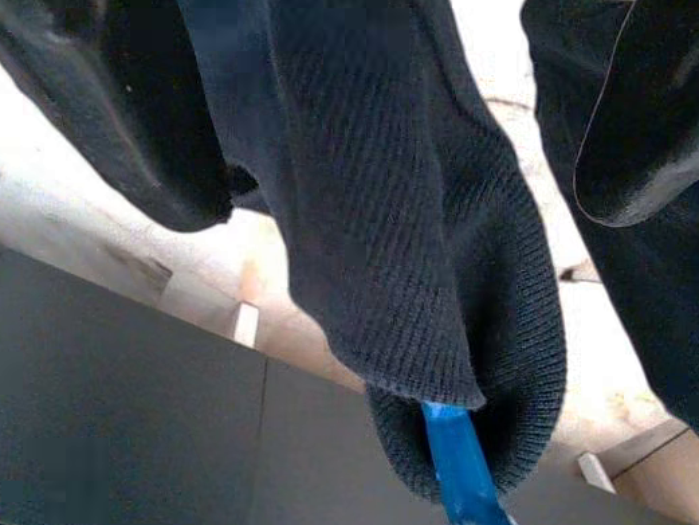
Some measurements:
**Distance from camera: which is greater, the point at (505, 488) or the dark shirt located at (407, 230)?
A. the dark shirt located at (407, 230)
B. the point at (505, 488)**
B

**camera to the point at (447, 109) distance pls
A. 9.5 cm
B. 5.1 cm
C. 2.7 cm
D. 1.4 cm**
A

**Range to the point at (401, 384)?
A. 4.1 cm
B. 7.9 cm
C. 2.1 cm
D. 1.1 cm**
B

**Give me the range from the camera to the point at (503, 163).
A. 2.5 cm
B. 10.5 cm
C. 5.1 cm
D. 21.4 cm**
B

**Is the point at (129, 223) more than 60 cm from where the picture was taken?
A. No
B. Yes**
B

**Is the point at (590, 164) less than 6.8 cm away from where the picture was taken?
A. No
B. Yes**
A

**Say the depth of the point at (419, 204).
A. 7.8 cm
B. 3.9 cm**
A

